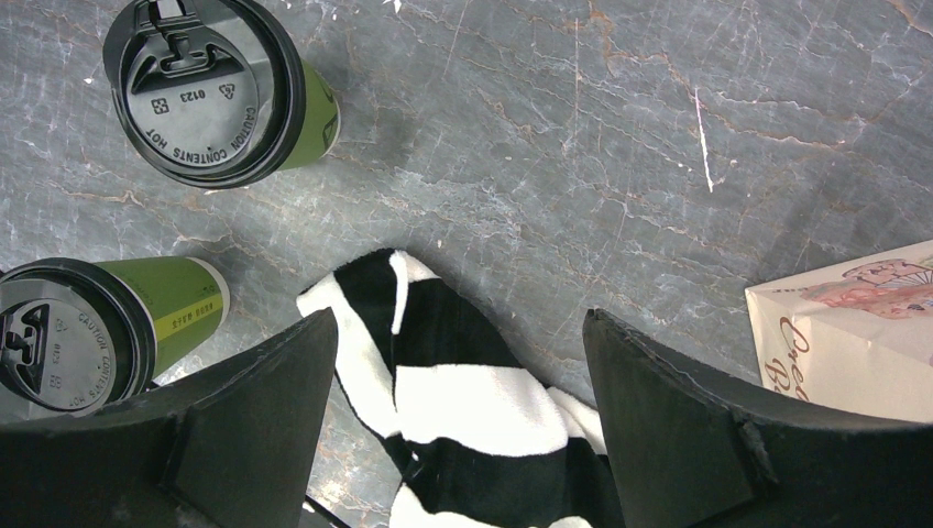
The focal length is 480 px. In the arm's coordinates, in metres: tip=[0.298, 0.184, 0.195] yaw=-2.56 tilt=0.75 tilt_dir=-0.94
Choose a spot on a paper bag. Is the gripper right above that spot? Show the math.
Paper bag: pixel (841, 316)
Where the gripper would land: (474, 252)
Error right in the picture ≈ 0.196 m
Error up in the picture ≈ -0.025 m
Picture right, in the arm's axes = (cos(yaw), sin(yaw)) = (cos(-2.56), sin(-2.56)) = (-0.836, -0.549)
Picture up, in the arm's axes = (-sin(yaw), cos(yaw)) = (0.549, -0.836)
Move = error right · picture right + error up · picture up = 0.196 · (-0.836, -0.549) + (-0.025) · (0.549, -0.836) = (-0.178, -0.087) m
Goal = tip + move = (0.298, 0.184) + (-0.178, -0.087) = (0.120, 0.097) m
Distance to move = √((-0.178)² + (-0.087)²) = 0.198 m
Lined up (within 0.02 m)? 0.198 ≥ 0.02, so no
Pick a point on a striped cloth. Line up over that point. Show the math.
Striped cloth: pixel (491, 439)
Where the gripper would land: (474, 252)
Error right in the picture ≈ 0.012 m
Error up in the picture ≈ -0.116 m
Picture right, in the arm's axes = (cos(yaw), sin(yaw)) = (cos(-2.56), sin(-2.56)) = (-0.836, -0.549)
Picture up, in the arm's axes = (-sin(yaw), cos(yaw)) = (0.549, -0.836)
Move = error right · picture right + error up · picture up = 0.012 · (-0.836, -0.549) + (-0.116) · (0.549, -0.836) = (-0.074, 0.090) m
Goal = tip + move = (0.298, 0.184) + (-0.074, 0.090) = (0.224, 0.274) m
Distance to move = √((-0.074)² + 0.090²) = 0.117 m
Lined up already (within 0.02 m)? 0.117 ≥ 0.02, so no
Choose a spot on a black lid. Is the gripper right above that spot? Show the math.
Black lid: pixel (202, 61)
Where the gripper would land: (474, 252)
Error right in the picture ≈ -0.115 m
Error up in the picture ≈ 0.097 m
Picture right, in the arm's axes = (cos(yaw), sin(yaw)) = (cos(-2.56), sin(-2.56)) = (-0.836, -0.549)
Picture up, in the arm's axes = (-sin(yaw), cos(yaw)) = (0.549, -0.836)
Move = error right · picture right + error up · picture up = -0.115 · (-0.836, -0.549) + 0.097 · (0.549, -0.836) = (0.149, -0.018) m
Goal = tip + move = (0.298, 0.184) + (0.149, -0.018) = (0.447, 0.166) m
Distance to move = √(0.149² + (-0.018)²) = 0.150 m
Lined up (within 0.02 m)? 0.150 ≥ 0.02, so no
